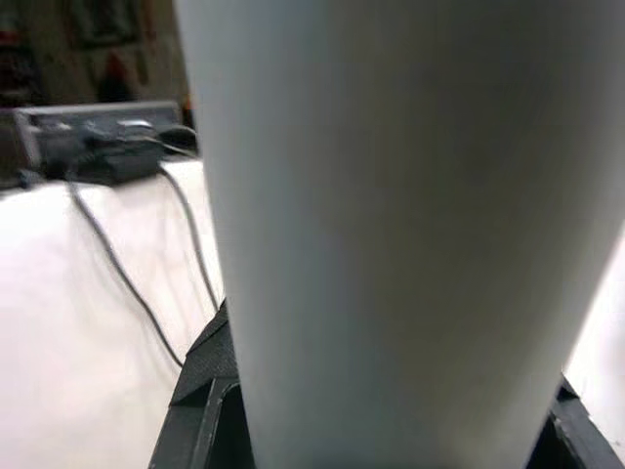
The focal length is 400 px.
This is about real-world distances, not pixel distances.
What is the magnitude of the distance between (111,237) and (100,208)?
0.042 metres

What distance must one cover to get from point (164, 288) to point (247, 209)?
0.597m

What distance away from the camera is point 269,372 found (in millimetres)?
62

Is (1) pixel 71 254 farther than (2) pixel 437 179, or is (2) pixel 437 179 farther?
(1) pixel 71 254

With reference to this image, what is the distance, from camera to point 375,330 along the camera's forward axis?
0.054 metres

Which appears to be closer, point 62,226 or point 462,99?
point 462,99

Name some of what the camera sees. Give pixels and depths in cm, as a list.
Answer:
- tube (390, 235): 4.8 cm

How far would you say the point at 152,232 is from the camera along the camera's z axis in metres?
0.572

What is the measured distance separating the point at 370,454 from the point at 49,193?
0.516 meters

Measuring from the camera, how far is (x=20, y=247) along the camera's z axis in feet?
1.428

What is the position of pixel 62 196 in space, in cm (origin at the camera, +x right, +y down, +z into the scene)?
(-29.5, -4.0, 47.2)

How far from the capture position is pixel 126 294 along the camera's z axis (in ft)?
1.806

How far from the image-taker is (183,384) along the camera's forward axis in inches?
2.78

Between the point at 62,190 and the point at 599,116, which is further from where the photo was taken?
the point at 62,190

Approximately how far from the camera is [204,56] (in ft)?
0.151

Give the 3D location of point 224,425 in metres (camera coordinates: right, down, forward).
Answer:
(-0.014, 0.032, 0.066)

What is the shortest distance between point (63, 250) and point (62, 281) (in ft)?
0.125

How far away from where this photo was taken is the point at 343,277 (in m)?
0.052
